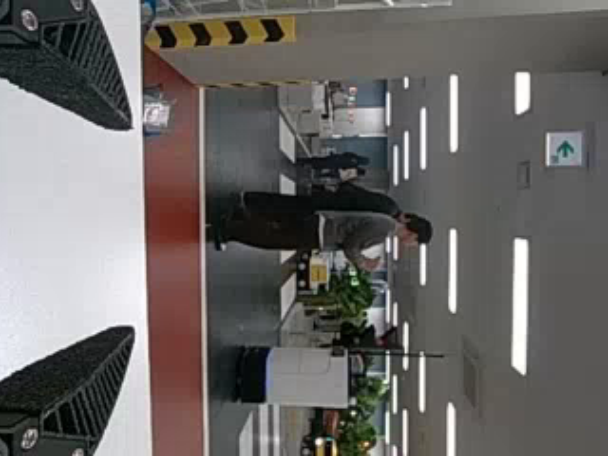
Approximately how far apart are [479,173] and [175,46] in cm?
416.2

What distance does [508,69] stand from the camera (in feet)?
8.58

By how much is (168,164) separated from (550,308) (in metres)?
3.17

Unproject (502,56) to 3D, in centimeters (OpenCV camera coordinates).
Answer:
(114.8, -99.7, 239.4)

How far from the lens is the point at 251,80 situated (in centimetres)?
279.7

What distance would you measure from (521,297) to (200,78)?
3.42 m

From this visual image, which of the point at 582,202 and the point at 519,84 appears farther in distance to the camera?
the point at 519,84

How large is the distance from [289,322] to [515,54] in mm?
5903

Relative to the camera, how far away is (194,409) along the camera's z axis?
9.646ft

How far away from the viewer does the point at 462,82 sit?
233.60 inches

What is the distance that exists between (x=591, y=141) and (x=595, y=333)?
130.1 cm

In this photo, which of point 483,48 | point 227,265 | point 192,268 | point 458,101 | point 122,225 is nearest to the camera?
point 122,225

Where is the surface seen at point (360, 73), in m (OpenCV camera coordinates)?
(0.360, -1.005, 2.675)

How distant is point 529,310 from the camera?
3808 mm

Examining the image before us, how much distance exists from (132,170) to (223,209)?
3193mm

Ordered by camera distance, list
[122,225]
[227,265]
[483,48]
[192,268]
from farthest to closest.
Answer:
[227,265], [192,268], [483,48], [122,225]

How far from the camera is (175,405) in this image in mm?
2614

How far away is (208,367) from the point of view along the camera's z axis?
3190 mm

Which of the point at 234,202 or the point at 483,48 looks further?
the point at 234,202

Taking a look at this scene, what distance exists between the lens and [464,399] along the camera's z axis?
577.3 cm

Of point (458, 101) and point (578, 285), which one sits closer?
point (578, 285)

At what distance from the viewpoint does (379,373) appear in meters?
9.49

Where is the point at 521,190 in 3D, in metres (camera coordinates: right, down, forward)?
(2.067, -0.353, 3.953)
